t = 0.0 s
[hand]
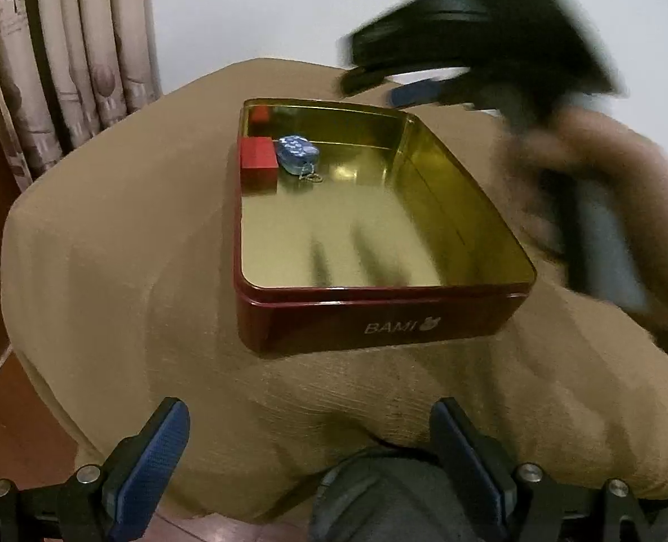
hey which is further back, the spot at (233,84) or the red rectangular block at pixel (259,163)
The farther one is the spot at (233,84).
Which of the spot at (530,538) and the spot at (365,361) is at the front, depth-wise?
The spot at (530,538) is closer to the camera.
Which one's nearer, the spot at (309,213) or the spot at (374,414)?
That would be the spot at (374,414).
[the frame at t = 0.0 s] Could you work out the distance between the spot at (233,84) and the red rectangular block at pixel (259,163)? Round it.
Roughly 31 cm in a straight line.
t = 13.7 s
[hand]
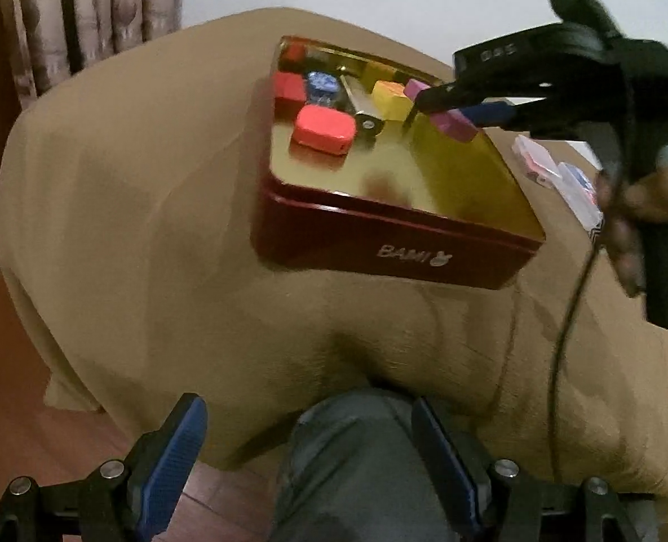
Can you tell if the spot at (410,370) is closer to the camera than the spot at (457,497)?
No
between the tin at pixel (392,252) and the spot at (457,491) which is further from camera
The tin at pixel (392,252) is the more distant one.
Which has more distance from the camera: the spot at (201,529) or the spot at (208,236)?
The farther one is the spot at (201,529).
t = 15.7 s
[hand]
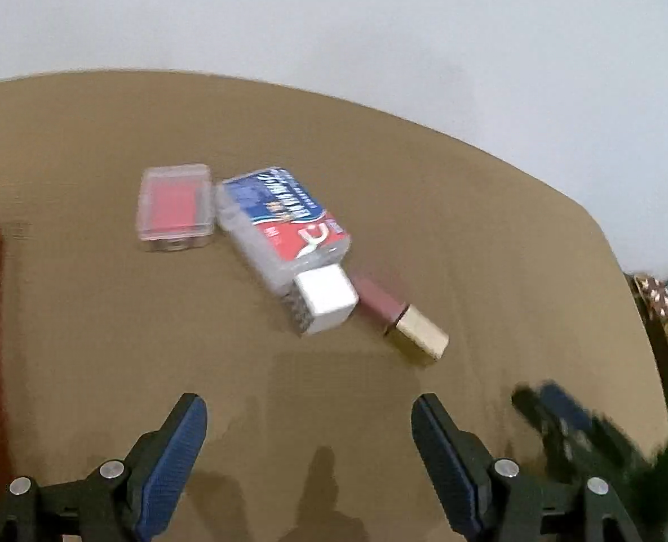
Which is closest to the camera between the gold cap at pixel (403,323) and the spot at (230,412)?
That would be the spot at (230,412).
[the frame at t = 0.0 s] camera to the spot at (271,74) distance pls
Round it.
Depth: 53 cm.
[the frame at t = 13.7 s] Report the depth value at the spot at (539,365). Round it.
Its depth is about 20 cm.
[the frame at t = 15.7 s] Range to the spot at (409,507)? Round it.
It's about 17 cm away.
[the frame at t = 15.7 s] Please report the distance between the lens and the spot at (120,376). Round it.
The camera is 16 cm from the spot at (120,376).
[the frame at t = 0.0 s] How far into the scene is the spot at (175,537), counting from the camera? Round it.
It's 46 cm away.
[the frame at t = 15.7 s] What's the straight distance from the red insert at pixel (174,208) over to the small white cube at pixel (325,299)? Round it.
My estimate is 12 cm.
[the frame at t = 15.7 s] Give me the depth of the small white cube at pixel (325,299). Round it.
Estimated at 20 cm.
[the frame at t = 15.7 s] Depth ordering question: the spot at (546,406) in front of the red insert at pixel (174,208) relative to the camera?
Yes
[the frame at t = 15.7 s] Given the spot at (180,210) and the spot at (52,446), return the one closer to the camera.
The spot at (52,446).
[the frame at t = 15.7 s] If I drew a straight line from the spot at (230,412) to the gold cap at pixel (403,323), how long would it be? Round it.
I get 12 cm.
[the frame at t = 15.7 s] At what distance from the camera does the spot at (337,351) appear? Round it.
It's 21 cm away.
